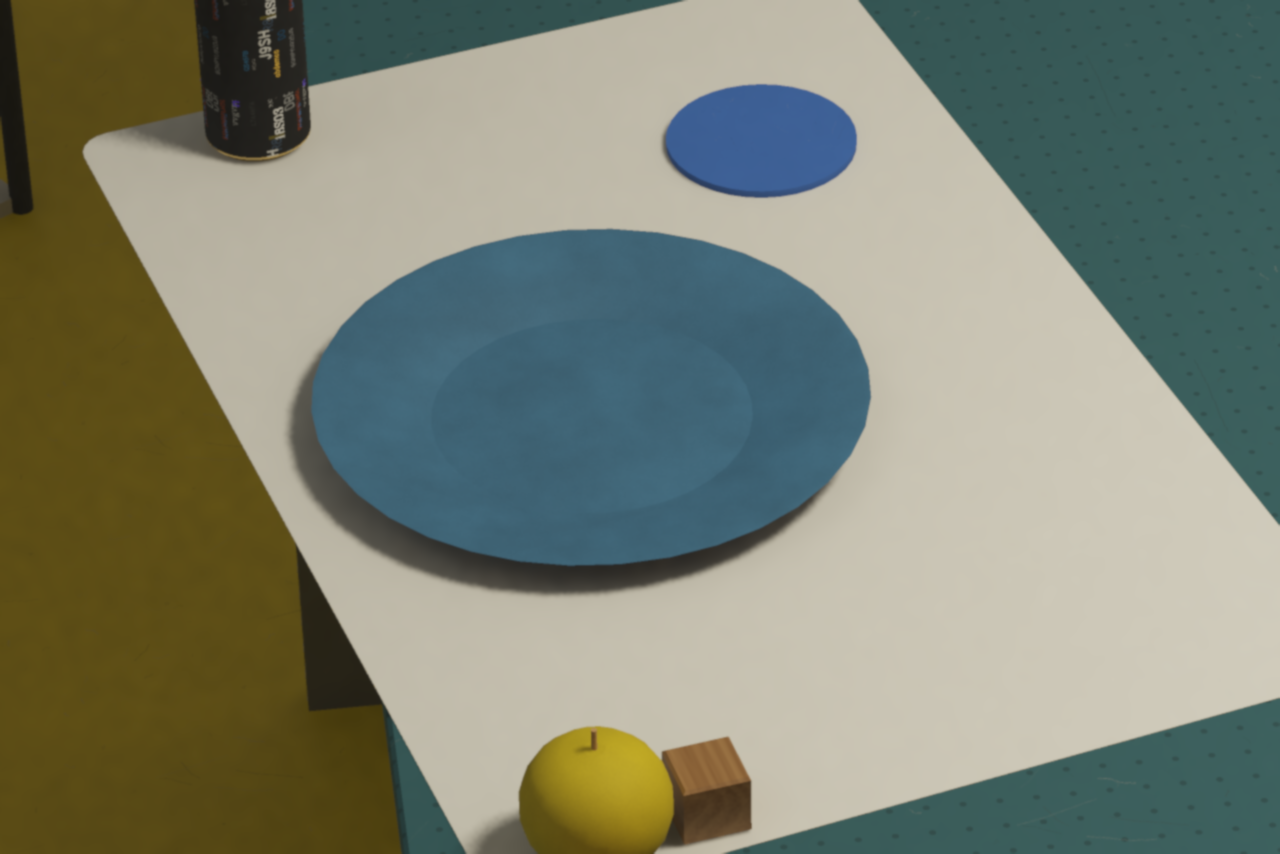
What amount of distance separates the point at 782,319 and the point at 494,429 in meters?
0.15

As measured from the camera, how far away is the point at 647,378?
238.0 centimetres

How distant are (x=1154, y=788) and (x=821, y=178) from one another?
1.539ft

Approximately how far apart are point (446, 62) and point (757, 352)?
30.6 centimetres

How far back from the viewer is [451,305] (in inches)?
95.10

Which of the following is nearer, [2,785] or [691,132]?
[691,132]

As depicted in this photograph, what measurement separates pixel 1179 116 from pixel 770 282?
26.4cm

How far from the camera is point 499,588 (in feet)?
7.43

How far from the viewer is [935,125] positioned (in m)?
2.55

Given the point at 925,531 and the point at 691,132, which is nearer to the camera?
the point at 925,531

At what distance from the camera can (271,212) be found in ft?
8.20

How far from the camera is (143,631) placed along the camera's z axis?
11.677 feet

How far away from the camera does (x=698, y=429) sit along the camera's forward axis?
234.8 centimetres

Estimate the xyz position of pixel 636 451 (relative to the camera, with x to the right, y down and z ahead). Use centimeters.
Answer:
(-0.2, 1.1, 233.6)

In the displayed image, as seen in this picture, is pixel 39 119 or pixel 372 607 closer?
pixel 372 607

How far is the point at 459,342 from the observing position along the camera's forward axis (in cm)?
240.1

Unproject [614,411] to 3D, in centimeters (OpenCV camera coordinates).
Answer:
(-1.2, -0.7, 236.0)

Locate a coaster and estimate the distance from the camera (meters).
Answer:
[761, 141], 2.535 meters
